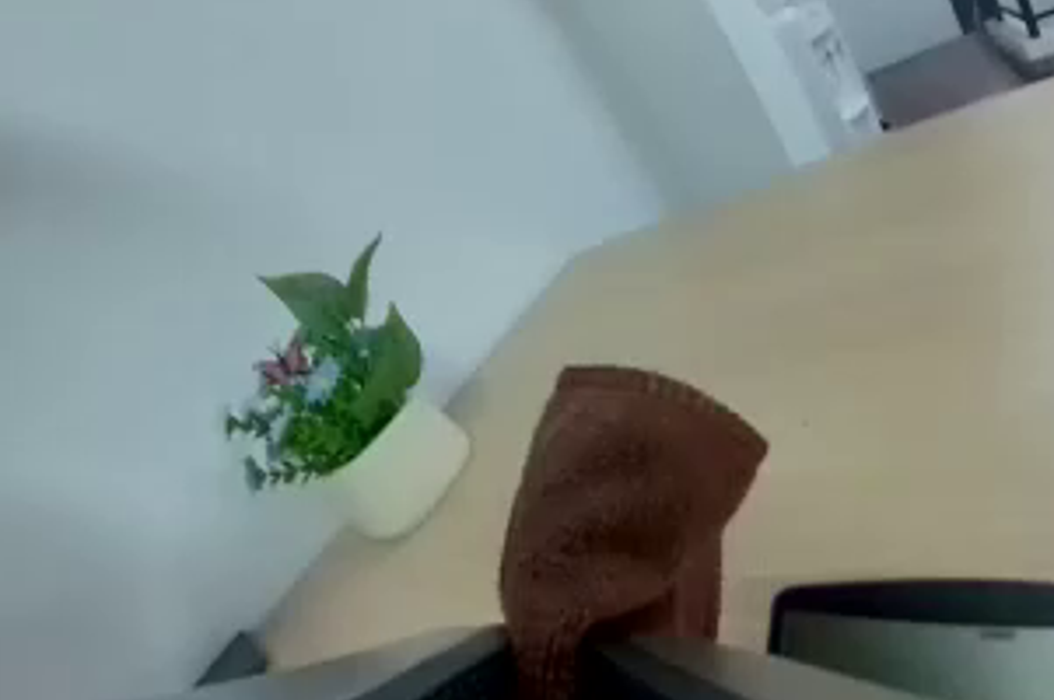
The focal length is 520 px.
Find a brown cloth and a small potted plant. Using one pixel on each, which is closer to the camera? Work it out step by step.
Brown cloth: at (635, 470), depth ~ 9.8 cm
Small potted plant: at (330, 414), depth ~ 38.7 cm
Comparison: 9.8 < 38.7
Closer to the camera: brown cloth
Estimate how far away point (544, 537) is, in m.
0.098
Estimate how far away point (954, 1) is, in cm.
346.4
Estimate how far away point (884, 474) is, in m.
0.216
